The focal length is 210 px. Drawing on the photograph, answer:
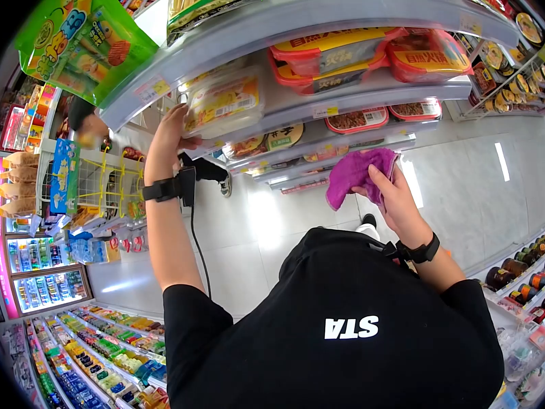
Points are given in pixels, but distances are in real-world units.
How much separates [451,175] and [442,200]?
19.9 cm

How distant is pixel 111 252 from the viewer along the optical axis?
5.978 feet

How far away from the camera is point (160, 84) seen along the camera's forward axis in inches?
8.09

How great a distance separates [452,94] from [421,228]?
1.107 ft

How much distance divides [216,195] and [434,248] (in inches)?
57.58

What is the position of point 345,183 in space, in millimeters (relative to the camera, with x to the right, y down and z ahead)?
(127, -36, 346)

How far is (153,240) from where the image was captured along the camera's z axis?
1.063ft

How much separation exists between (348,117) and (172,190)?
0.431 meters

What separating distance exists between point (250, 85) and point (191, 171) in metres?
0.184

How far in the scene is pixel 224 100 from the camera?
1.090 feet

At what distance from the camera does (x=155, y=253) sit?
32.6cm

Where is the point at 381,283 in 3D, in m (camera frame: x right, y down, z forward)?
(0.147, 0.109, 0.242)

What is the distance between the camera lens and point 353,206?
1258mm

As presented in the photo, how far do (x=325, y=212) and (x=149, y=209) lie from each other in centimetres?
115.9

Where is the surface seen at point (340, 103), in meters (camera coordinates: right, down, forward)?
(0.129, -0.195, 0.355)

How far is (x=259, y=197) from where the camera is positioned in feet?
5.357

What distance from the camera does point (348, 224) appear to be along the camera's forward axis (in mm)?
1306

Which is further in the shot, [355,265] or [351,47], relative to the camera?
[355,265]

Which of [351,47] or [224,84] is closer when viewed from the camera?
[351,47]

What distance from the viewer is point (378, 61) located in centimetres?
25.0

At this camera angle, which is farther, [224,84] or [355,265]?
[224,84]
